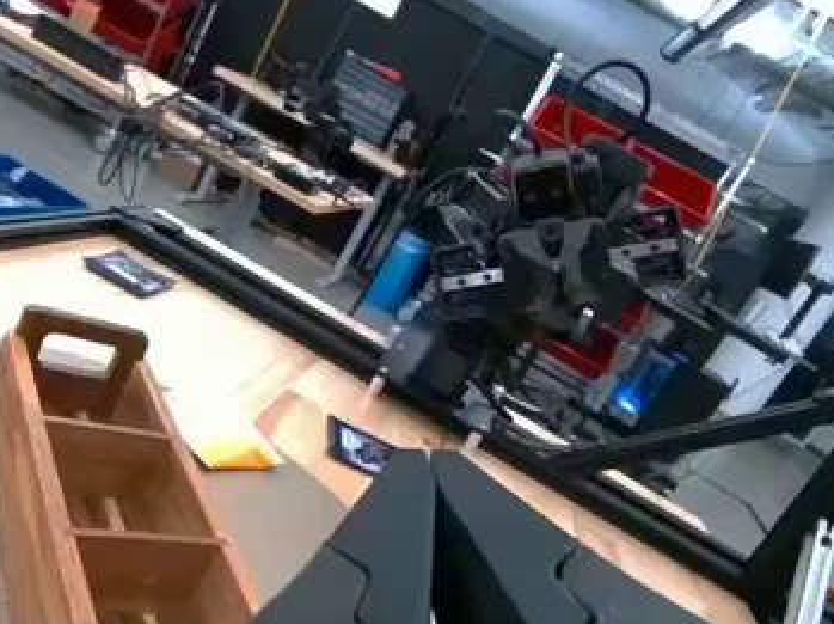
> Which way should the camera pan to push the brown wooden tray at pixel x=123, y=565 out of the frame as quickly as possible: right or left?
Right
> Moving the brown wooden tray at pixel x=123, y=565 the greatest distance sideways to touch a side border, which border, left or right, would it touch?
Right
